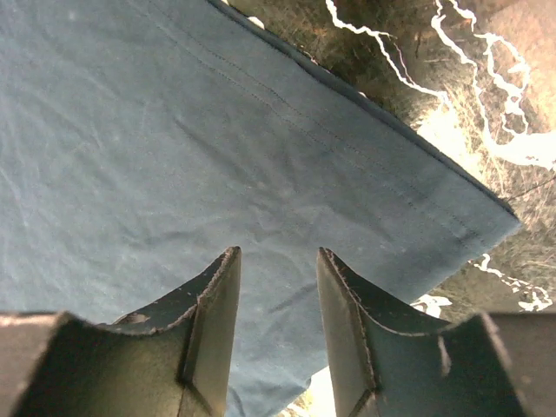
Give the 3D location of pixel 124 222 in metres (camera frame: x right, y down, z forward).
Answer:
(-0.100, 0.007, 0.217)

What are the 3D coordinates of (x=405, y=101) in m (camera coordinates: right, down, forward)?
(0.054, -0.049, 0.148)

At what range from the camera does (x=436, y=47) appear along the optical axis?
0.137 m

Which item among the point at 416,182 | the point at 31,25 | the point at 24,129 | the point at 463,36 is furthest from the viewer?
the point at 24,129

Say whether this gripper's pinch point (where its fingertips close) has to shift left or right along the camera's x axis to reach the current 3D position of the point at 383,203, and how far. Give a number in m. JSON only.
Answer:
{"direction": "right", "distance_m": 0.052}

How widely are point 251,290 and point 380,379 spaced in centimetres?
15.8

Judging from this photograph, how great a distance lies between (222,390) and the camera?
10.7 centimetres

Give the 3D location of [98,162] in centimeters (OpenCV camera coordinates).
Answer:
(-11.0, -3.0, 20.3)

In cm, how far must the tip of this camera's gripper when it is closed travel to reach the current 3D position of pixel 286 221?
4.0

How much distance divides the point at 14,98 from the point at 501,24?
0.836ft

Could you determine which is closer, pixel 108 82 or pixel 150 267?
pixel 108 82

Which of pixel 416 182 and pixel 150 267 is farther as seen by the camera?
pixel 150 267

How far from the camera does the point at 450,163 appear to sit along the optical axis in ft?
0.501

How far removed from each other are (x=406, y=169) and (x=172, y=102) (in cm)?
12.2

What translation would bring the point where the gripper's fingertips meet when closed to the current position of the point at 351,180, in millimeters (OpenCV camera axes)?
(36, -35, 18)

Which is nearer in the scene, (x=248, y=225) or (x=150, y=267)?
(x=248, y=225)

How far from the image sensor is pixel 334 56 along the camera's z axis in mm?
148

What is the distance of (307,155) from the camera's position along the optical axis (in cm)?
16.8

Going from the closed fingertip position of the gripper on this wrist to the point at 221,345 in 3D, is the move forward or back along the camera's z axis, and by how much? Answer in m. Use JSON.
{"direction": "back", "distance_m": 0.044}

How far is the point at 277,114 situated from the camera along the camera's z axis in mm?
165

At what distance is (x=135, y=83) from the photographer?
17.7 centimetres

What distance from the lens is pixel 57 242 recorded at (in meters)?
0.240

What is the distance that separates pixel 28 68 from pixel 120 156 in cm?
7.0

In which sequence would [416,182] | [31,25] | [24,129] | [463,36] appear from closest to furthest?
1. [463,36]
2. [416,182]
3. [31,25]
4. [24,129]

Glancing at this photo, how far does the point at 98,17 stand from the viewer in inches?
6.65

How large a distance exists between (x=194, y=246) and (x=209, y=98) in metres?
0.089

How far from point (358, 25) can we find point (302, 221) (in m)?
0.096
